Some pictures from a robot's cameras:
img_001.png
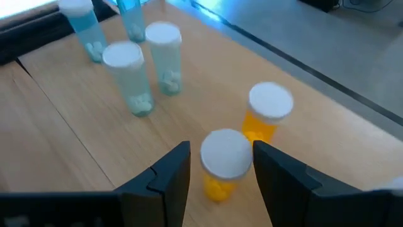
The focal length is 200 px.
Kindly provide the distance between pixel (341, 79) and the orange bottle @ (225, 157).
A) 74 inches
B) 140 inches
A) 74 inches
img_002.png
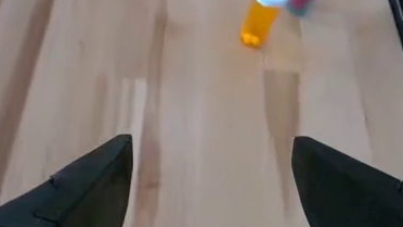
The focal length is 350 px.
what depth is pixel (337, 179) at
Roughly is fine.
3 inches
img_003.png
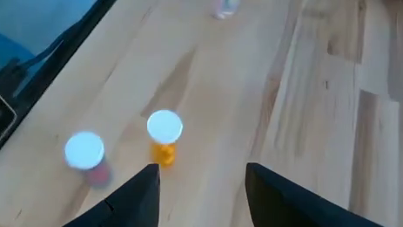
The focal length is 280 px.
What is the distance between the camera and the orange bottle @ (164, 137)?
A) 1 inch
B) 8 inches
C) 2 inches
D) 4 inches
B) 8 inches
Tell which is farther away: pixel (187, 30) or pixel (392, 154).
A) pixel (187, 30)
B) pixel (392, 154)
A) pixel (187, 30)
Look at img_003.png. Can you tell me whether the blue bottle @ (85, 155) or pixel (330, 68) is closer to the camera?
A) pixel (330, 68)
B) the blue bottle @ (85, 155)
B) the blue bottle @ (85, 155)
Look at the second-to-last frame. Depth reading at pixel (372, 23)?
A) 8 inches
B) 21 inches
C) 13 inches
C) 13 inches
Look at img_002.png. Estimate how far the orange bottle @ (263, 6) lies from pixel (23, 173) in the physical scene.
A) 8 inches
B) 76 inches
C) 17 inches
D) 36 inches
A) 8 inches
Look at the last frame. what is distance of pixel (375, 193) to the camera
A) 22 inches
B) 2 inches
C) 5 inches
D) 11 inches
D) 11 inches
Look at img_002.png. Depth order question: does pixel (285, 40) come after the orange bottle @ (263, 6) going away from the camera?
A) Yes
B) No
A) Yes
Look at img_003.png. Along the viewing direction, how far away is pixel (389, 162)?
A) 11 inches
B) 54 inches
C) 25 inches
A) 11 inches
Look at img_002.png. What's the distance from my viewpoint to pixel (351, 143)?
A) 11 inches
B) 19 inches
A) 11 inches
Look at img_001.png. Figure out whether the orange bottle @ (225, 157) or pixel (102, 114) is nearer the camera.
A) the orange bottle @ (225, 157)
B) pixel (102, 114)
A) the orange bottle @ (225, 157)
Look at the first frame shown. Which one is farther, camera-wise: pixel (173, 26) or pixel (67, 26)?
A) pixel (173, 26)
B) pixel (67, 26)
B) pixel (67, 26)
